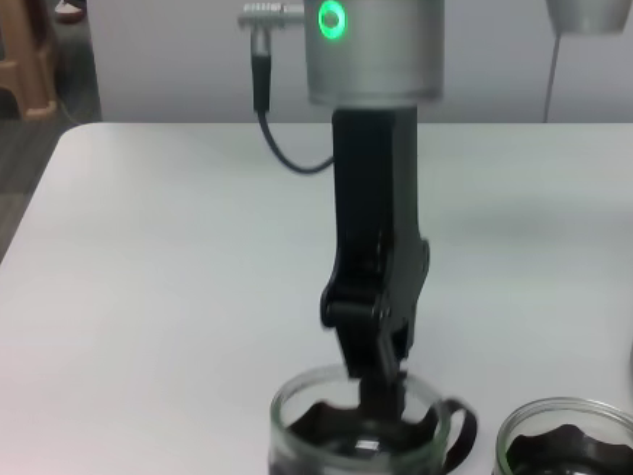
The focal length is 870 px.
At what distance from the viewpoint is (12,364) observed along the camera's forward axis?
1.599 ft

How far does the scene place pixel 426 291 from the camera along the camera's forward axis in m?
0.542

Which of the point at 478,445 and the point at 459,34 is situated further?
the point at 459,34

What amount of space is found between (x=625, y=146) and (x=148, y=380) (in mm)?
437

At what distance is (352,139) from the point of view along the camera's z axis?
35.0cm

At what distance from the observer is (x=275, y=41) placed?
0.730 meters

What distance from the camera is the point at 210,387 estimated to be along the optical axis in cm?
47.2

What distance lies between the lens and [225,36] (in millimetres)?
728

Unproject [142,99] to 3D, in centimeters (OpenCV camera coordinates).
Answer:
(-14.8, -11.9, 76.2)

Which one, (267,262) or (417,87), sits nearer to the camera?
(417,87)

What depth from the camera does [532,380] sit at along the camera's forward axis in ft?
1.562

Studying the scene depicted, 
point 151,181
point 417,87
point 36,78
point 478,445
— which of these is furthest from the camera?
point 36,78

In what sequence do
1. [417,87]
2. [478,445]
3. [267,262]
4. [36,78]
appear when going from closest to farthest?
1. [417,87]
2. [478,445]
3. [267,262]
4. [36,78]

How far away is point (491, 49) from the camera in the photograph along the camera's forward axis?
2.387 ft

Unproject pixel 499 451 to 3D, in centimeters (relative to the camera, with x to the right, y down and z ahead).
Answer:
(7.7, 9.0, 37.1)

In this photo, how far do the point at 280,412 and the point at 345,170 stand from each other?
0.385 feet

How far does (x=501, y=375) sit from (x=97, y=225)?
28.8 cm

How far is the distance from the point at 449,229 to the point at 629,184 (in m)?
0.159

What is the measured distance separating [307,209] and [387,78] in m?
0.291

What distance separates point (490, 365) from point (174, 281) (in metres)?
0.199

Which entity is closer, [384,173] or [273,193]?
[384,173]

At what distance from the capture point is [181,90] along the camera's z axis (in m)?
0.757

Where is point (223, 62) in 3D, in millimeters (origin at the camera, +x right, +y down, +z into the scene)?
(-78, -147, 741)
